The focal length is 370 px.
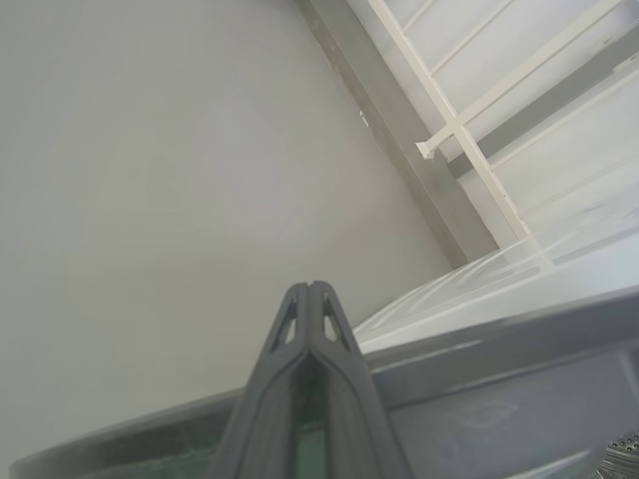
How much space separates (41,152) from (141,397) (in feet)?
1.402

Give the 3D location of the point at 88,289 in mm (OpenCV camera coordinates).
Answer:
(-351, 77, 564)

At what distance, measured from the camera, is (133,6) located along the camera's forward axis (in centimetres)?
84.3

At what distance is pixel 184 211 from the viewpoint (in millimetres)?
711

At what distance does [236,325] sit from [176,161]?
0.349m

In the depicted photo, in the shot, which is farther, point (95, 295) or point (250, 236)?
point (250, 236)

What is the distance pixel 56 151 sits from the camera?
2.011 feet

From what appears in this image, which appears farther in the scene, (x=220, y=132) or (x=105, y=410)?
(x=220, y=132)

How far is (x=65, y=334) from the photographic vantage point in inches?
20.63

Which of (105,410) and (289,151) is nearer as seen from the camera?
(105,410)

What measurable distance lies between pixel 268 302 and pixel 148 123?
17.24 inches

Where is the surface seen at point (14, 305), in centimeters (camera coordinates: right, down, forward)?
(-41.9, 9.1, 50.4)

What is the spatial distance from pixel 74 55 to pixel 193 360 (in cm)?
63.5

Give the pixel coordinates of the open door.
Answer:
(518, 355)

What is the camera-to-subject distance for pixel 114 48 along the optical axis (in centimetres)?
76.3

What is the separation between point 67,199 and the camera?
1.947ft

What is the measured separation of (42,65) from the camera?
2.170 feet

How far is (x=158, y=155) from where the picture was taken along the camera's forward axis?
2.394 ft
